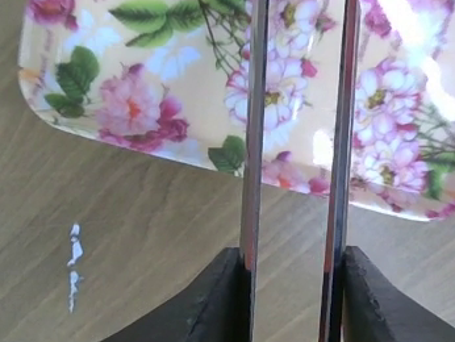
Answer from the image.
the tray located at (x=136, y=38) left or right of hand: left
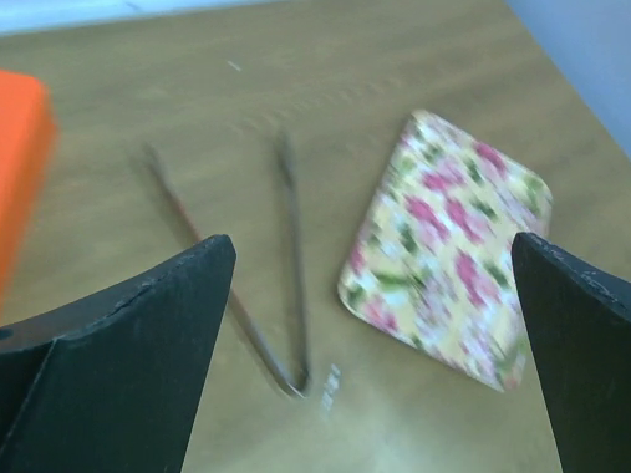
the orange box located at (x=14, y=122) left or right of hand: left
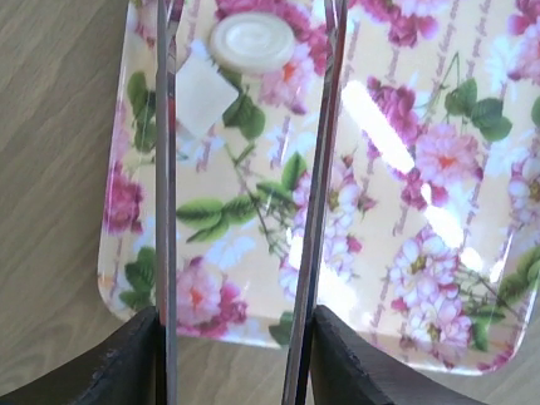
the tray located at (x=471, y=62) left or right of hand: right
